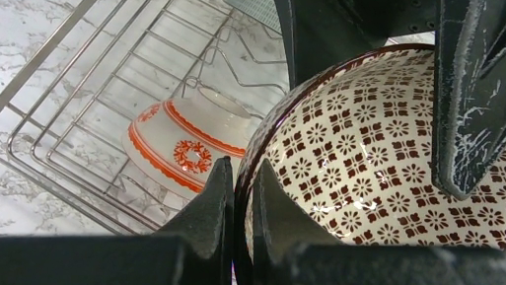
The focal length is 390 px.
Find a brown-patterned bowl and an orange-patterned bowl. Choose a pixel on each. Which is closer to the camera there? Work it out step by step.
Brown-patterned bowl: at (344, 142), depth ≈ 17.1 cm
Orange-patterned bowl: at (176, 141), depth ≈ 26.3 cm
Comparison: 17.1 < 26.3
Closer to the camera: brown-patterned bowl
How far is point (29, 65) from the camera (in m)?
0.280
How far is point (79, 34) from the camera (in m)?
0.414
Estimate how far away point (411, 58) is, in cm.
13.4
